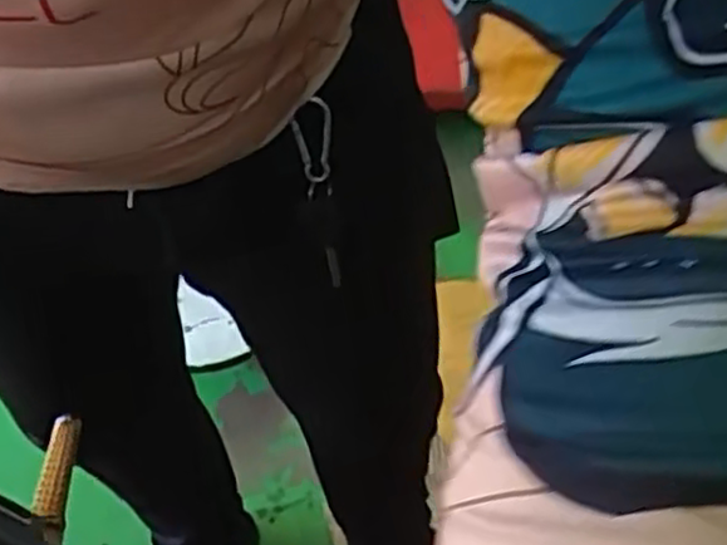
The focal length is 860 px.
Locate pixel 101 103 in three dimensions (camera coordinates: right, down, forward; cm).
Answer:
(-10.8, -7.0, 36.5)

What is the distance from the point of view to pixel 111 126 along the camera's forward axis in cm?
38.2

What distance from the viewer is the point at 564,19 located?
188 millimetres

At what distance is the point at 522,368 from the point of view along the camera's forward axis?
20.3 cm

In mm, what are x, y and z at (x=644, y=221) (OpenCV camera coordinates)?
(65, -12, 194)

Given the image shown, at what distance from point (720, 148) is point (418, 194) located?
1.375 feet

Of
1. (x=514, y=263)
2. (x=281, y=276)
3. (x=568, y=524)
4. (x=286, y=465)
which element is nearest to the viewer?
(x=568, y=524)

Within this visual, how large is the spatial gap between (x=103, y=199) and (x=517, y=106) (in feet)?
1.213

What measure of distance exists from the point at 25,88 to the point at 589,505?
0.273 meters

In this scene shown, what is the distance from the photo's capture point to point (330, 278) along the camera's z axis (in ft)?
2.010

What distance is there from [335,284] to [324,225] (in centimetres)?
5.7

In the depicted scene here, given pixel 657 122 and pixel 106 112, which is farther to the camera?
pixel 106 112

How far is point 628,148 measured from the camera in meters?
0.191

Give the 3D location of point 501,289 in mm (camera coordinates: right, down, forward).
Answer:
(37, 5, 226)

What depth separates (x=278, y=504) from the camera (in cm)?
125.8

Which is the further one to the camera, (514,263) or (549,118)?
(514,263)

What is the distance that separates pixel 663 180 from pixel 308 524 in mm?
1129

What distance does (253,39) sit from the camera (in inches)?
14.83

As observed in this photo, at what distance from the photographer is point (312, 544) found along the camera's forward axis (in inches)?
48.20

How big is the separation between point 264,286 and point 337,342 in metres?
0.082

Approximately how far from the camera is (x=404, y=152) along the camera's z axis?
56.8 centimetres

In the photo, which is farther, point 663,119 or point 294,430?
point 294,430

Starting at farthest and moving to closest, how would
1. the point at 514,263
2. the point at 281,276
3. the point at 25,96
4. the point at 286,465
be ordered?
the point at 286,465 > the point at 281,276 > the point at 25,96 > the point at 514,263
